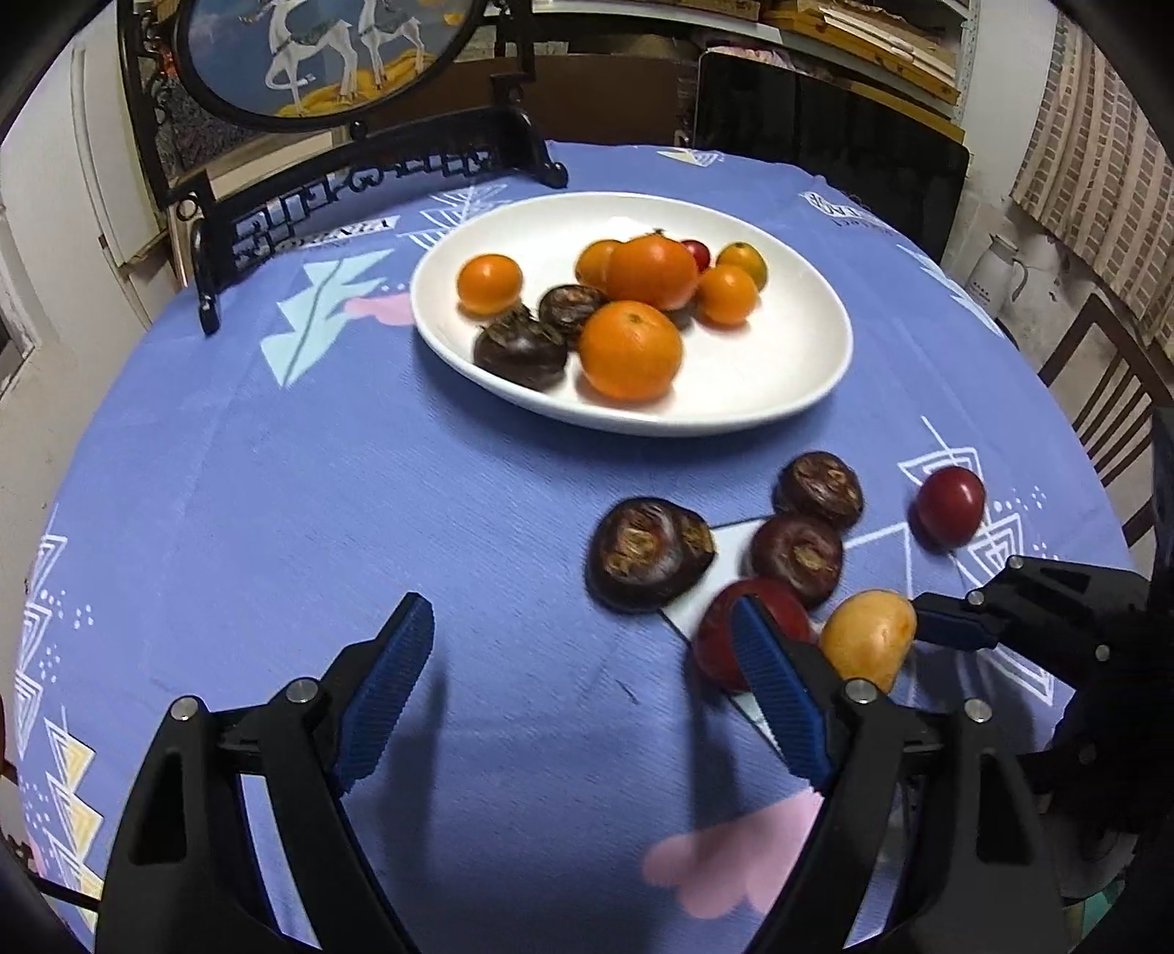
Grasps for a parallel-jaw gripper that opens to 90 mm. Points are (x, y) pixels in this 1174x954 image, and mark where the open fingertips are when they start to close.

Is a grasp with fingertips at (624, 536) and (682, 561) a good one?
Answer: No

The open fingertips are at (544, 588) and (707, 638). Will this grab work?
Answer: No

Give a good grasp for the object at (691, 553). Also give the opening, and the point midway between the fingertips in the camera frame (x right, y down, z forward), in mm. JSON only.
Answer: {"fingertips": [[564, 534], [731, 593]], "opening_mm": 67, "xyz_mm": [25, 30, 162]}

